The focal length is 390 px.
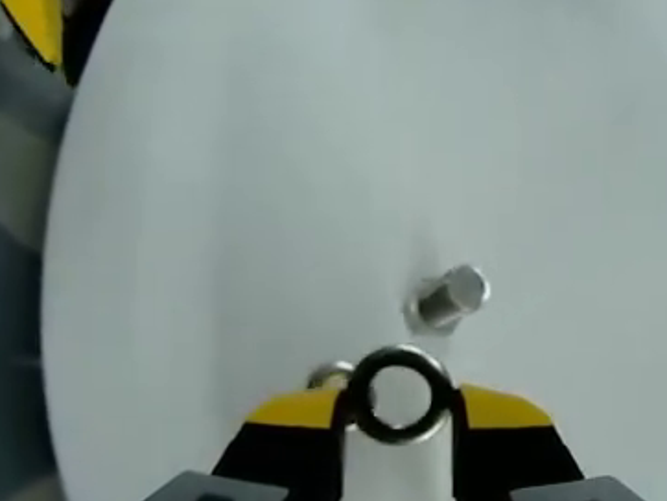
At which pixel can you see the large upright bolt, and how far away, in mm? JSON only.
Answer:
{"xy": [443, 297], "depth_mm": 142}

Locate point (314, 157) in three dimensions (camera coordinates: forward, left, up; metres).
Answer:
(0.226, 0.012, 0.054)

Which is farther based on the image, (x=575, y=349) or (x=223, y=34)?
(x=223, y=34)

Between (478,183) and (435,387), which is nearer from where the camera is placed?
(435,387)

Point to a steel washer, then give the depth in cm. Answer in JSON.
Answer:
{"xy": [400, 354], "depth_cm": 12.6}

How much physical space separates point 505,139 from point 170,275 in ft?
0.724

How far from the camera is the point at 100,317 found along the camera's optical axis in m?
0.204

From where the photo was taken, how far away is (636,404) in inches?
6.98

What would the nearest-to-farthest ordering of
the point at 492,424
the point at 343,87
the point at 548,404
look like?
the point at 492,424 → the point at 548,404 → the point at 343,87

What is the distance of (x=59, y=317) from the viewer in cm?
20.5

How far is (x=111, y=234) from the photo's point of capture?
0.713 feet

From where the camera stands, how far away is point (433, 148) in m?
0.226

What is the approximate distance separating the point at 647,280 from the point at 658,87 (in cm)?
19.6

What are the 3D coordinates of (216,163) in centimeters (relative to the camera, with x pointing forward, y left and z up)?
(22.7, 7.2, 5.2)

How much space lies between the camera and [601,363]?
18.6 cm

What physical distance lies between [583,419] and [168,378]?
0.768 ft

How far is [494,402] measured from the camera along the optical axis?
0.087 metres

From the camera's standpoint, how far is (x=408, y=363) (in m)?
0.125

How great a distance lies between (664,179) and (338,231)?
0.250 meters
